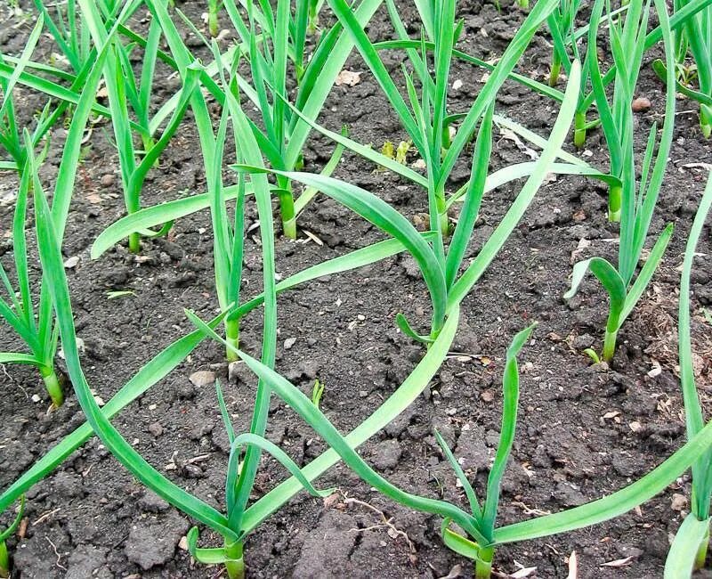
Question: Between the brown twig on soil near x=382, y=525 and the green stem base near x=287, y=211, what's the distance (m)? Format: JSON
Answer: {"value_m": 0.312}

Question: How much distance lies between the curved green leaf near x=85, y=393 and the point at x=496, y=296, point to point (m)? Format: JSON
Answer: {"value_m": 0.381}

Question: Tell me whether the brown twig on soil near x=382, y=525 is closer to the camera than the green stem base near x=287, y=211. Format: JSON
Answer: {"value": true}

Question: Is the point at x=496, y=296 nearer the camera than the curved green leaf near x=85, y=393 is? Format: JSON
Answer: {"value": false}

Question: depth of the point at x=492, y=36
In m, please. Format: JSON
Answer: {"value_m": 1.227}

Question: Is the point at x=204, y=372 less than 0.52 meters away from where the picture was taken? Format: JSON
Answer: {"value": false}

